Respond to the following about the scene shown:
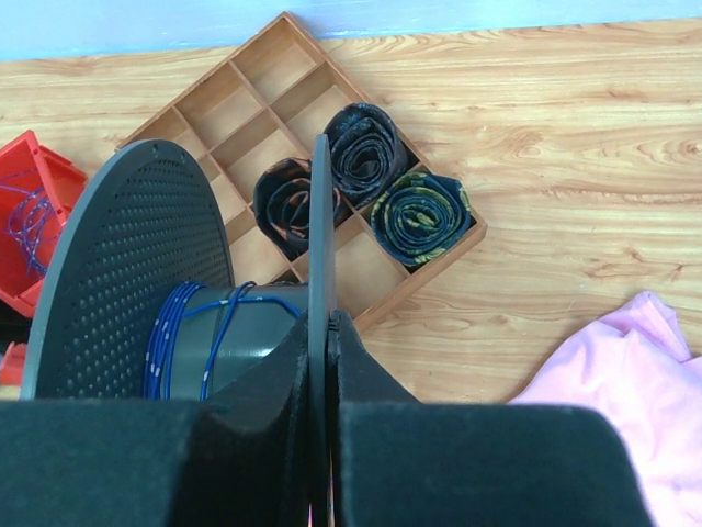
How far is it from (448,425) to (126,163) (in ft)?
0.463

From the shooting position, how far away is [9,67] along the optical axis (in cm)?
68.3

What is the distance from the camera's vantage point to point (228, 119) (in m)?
0.579

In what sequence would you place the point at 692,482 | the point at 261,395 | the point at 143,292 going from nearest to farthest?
the point at 261,395, the point at 143,292, the point at 692,482

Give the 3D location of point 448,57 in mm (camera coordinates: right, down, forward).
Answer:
(112, -238, 544)

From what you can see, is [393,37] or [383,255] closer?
[383,255]

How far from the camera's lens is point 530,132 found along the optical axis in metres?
0.503

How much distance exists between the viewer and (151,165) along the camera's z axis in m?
0.160

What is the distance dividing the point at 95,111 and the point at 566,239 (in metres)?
0.610

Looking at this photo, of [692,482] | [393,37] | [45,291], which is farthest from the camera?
[393,37]

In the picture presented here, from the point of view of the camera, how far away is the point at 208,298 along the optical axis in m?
0.173

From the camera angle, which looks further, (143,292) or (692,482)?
(692,482)

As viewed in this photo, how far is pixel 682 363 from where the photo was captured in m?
0.409

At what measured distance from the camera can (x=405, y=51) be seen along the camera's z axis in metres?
0.558

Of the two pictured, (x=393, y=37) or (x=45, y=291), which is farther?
(x=393, y=37)

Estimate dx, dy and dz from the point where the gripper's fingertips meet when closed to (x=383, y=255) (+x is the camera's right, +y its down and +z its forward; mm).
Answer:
(41, -27, 351)

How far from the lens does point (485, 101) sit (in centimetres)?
52.2

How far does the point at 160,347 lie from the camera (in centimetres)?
15.5

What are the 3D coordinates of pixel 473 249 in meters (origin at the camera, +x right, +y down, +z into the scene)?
(0.126, -0.014, 0.486)

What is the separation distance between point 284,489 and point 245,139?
0.521 meters

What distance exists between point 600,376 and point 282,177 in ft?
1.137

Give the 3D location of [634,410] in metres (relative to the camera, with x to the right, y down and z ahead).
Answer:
(0.241, 0.125, 0.401)

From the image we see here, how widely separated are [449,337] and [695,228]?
25.6 cm

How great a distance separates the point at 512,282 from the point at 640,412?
153 mm

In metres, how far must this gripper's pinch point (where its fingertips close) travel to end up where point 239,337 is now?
0.035

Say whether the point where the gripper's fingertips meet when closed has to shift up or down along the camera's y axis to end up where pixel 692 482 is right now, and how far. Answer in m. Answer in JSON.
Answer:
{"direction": "down", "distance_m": 0.157}

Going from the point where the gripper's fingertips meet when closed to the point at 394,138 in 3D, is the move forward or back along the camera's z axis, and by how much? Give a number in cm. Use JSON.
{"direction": "forward", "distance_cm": 29.2}
